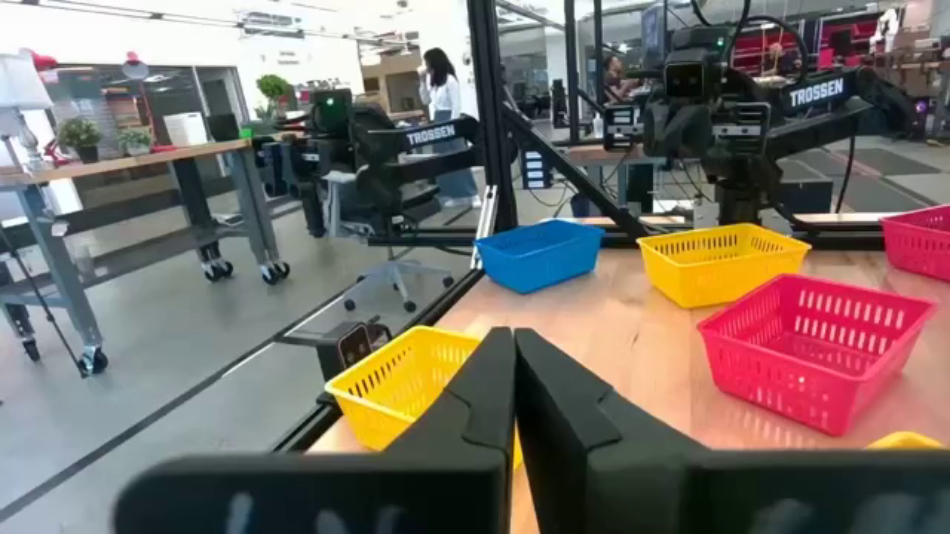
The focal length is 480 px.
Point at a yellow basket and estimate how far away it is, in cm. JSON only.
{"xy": [710, 264], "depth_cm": 50.8}
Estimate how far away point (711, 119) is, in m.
0.551
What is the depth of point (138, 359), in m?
3.019
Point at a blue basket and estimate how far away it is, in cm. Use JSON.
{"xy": [539, 254], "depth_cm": 62.9}
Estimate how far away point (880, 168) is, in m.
4.550
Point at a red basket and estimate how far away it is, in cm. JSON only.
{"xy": [809, 343], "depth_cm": 43.8}
